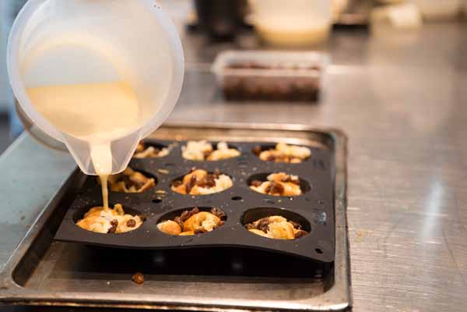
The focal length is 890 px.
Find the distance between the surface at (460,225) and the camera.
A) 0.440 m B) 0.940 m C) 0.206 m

B

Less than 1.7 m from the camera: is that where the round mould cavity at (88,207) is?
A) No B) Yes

B

